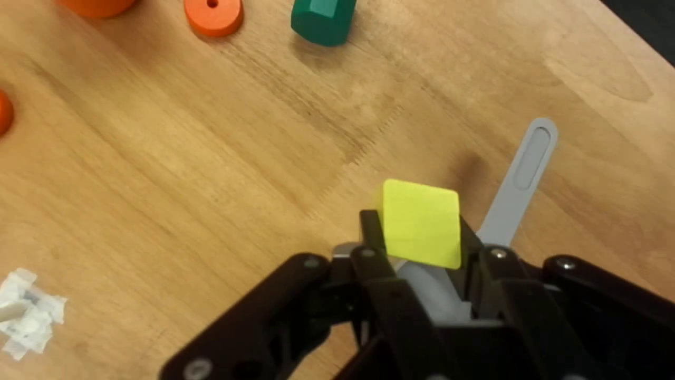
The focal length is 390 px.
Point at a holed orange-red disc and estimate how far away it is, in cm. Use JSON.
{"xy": [212, 25], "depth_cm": 24.9}
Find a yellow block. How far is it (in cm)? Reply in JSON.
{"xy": [418, 207], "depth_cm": 15.4}
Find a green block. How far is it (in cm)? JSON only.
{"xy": [319, 16], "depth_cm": 23.3}
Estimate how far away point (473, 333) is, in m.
0.093
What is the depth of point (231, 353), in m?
0.084
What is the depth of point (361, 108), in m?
0.269
